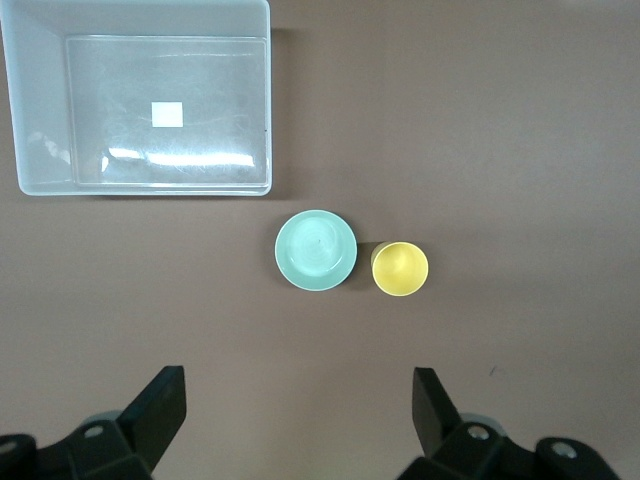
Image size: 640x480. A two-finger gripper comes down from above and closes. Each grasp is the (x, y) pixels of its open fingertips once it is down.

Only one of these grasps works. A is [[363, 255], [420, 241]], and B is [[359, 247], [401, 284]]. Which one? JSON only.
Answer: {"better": "A", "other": "finger_hits_object"}

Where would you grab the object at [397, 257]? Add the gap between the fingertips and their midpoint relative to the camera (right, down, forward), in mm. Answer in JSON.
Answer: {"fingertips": [[376, 287], [414, 241]], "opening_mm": 90, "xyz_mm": [109, 31, 586]}

